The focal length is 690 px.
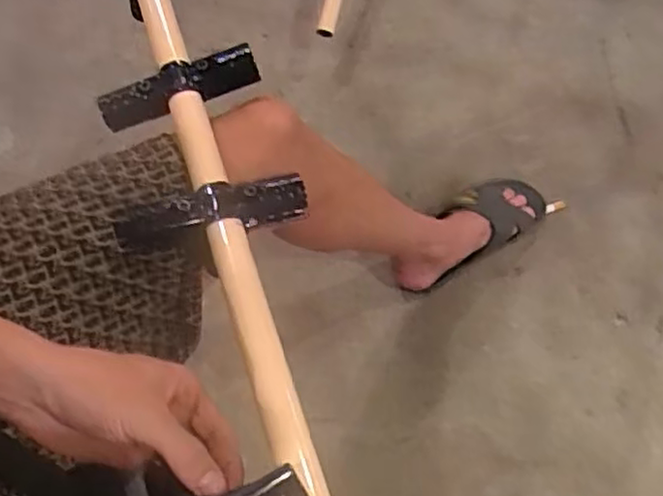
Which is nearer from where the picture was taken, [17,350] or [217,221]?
[17,350]

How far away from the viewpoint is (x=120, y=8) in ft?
3.466

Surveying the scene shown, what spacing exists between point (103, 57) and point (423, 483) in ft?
2.594

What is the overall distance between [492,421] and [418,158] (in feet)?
1.310

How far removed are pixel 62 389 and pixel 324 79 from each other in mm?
772

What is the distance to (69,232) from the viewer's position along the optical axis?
19.63 inches

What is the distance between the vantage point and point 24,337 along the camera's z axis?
1.285ft

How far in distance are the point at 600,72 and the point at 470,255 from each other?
426 millimetres

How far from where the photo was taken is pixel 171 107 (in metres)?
0.558

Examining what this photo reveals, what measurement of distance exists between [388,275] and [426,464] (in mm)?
264

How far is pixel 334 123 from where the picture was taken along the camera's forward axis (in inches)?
41.39

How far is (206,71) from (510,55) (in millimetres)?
738

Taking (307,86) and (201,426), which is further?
(307,86)

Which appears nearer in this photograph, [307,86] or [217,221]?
[217,221]

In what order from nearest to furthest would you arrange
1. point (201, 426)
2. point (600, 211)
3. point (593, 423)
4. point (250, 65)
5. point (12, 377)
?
point (12, 377) → point (201, 426) → point (250, 65) → point (593, 423) → point (600, 211)

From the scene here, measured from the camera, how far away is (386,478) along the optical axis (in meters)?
0.920

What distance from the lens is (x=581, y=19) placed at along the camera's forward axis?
120.9cm

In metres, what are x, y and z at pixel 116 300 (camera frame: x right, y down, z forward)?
(-0.159, 0.039, 0.514)

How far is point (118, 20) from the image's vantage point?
1063 millimetres

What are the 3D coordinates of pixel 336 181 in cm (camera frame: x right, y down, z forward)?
(0.5, -6.3, 65.7)

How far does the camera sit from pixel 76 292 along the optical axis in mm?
499

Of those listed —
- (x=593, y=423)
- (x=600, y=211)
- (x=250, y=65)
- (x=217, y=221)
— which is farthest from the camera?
(x=600, y=211)

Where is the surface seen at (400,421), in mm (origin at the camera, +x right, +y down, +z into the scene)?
(94, 237, 944)
